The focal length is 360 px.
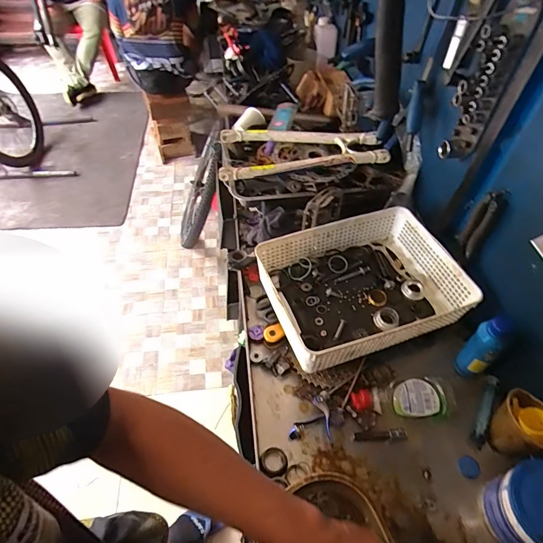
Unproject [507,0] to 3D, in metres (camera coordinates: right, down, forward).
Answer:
(0.346, -0.396, 0.532)

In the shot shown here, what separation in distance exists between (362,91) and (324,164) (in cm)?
24.3

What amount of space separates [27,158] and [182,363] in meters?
1.80

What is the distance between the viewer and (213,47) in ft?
7.10

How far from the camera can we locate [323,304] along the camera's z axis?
2.214ft

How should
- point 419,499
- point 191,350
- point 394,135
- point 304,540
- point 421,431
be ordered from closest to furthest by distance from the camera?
1. point 304,540
2. point 419,499
3. point 421,431
4. point 394,135
5. point 191,350

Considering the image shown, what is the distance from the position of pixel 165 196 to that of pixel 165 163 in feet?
1.16

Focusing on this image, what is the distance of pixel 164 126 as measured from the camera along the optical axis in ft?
7.59

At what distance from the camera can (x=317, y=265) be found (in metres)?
0.71

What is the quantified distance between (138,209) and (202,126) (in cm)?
86.2

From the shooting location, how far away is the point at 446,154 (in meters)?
0.68

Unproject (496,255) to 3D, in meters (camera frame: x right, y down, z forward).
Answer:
(0.387, -0.028, 0.626)

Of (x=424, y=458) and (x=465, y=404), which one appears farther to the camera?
(x=465, y=404)

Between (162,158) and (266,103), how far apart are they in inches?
57.21

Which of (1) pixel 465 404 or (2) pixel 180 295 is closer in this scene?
(1) pixel 465 404

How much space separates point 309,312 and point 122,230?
5.418 feet

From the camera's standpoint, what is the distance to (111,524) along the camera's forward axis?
0.48 meters

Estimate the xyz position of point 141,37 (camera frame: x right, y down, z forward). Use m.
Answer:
(-0.683, -1.226, 1.904)

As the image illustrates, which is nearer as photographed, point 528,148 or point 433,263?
point 528,148

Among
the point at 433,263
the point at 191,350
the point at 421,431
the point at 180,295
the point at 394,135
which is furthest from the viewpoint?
the point at 180,295

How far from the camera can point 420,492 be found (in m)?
0.54

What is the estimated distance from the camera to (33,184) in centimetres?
216.9

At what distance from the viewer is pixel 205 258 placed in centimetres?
193.2
